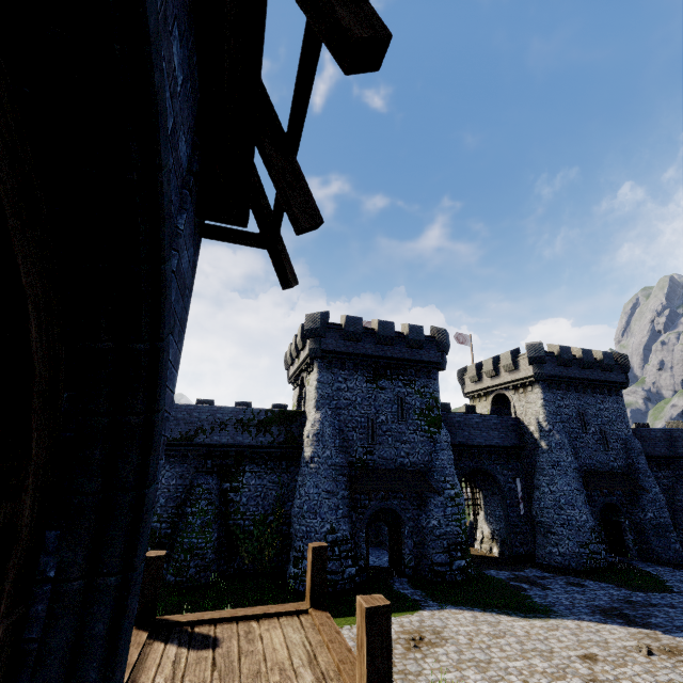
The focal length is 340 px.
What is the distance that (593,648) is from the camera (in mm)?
13078

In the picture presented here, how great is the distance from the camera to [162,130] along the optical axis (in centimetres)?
108

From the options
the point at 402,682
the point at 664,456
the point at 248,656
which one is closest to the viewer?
the point at 248,656

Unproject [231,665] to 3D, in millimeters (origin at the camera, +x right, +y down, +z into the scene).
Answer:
(-1554, 4557, 4805)

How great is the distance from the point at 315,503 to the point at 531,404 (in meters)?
21.3

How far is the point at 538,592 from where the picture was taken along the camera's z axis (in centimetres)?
1962

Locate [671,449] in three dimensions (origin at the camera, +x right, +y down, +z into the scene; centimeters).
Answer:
(3174, 1041, 3281)

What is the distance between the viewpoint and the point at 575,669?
11711 millimetres

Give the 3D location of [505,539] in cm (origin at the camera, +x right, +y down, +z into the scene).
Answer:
(1342, 1621, 2797)

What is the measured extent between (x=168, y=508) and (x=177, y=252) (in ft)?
79.0

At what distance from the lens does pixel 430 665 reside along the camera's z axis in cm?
1177

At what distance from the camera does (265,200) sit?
3479 millimetres

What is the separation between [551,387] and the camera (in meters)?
29.6

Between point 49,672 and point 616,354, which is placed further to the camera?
point 616,354

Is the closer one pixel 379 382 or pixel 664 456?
pixel 379 382

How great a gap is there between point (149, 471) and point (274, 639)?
582 centimetres

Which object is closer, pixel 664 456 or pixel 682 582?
pixel 682 582

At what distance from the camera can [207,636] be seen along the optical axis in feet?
18.2

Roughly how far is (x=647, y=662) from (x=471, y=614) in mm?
6365

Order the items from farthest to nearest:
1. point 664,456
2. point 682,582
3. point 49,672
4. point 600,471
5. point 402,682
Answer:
1. point 664,456
2. point 600,471
3. point 682,582
4. point 402,682
5. point 49,672

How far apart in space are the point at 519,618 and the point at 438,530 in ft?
22.4

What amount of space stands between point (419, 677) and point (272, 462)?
15.2 m

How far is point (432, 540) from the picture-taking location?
73.1 feet
